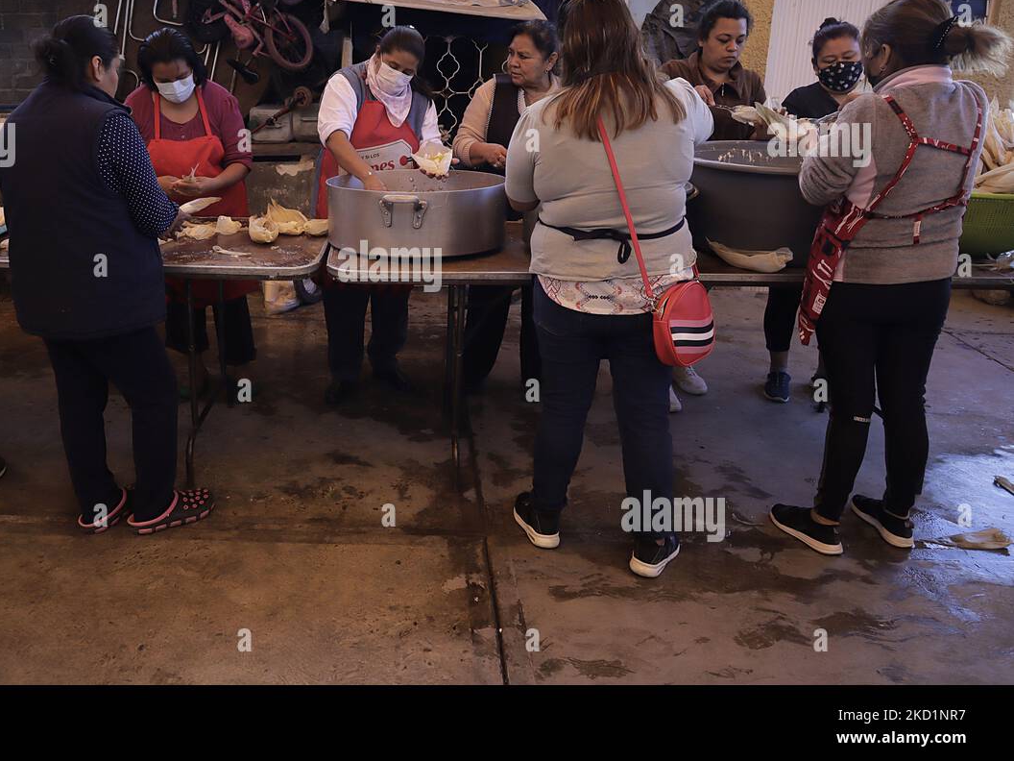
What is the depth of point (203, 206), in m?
3.75
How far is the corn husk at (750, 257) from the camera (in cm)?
311.5
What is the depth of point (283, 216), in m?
3.74
